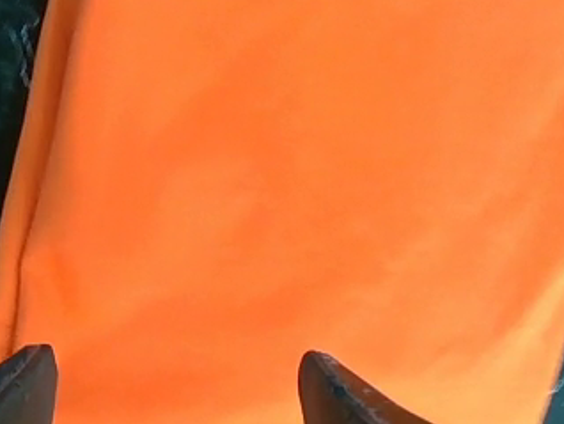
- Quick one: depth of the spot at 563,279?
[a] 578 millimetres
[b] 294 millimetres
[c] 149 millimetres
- [b] 294 millimetres
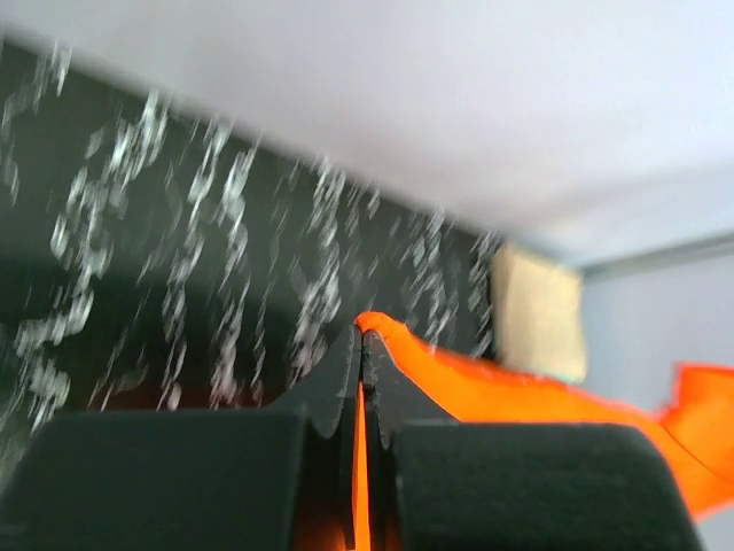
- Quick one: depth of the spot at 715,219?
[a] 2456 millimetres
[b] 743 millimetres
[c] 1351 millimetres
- [b] 743 millimetres
